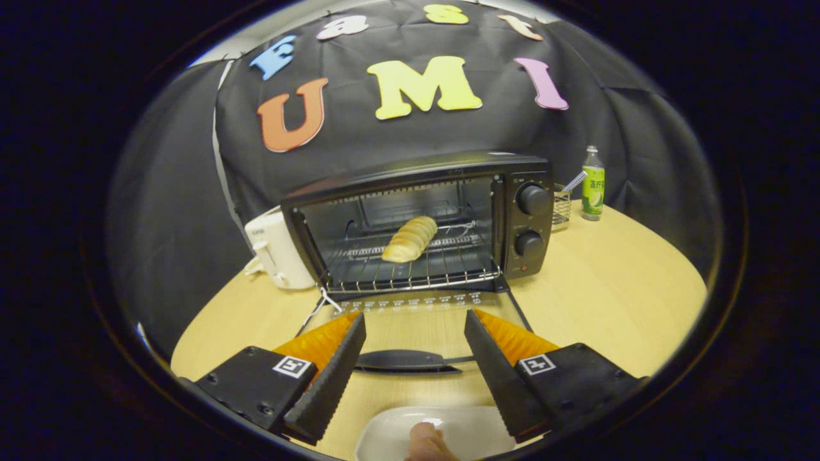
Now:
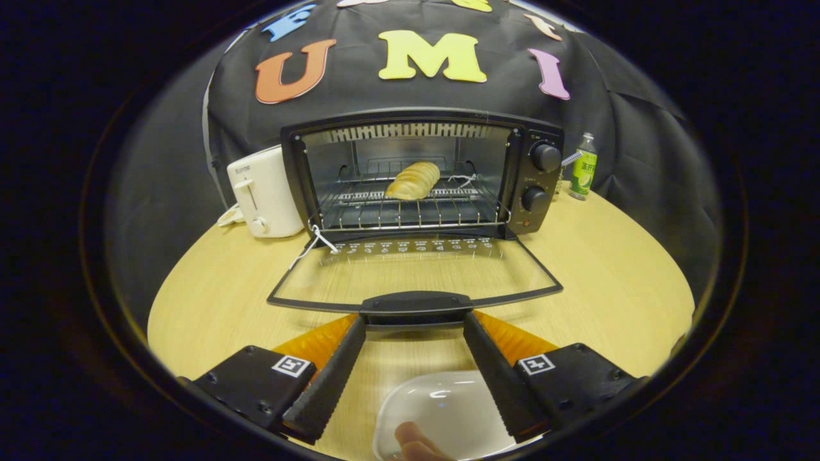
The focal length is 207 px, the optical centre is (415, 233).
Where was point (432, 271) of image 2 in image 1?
[430, 322]
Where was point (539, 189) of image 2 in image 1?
[531, 234]
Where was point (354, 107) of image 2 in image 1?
[359, 152]
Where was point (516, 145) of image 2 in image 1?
[500, 193]
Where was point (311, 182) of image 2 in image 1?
[315, 249]
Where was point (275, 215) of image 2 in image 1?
[293, 270]
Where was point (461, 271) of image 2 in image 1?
[457, 321]
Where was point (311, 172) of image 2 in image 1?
[314, 239]
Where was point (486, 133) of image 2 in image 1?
[468, 185]
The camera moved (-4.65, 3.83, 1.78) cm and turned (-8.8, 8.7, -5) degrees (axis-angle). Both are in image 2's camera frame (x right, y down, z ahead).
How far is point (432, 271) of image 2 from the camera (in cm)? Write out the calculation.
In image 1: (430, 322)
Lens distortion: too large to triangulate
Depth by eye: about 22.7 cm
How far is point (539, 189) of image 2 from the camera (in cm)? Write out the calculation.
In image 1: (531, 234)
Lens distortion: too large to triangulate
Depth by eye: about 21.1 cm
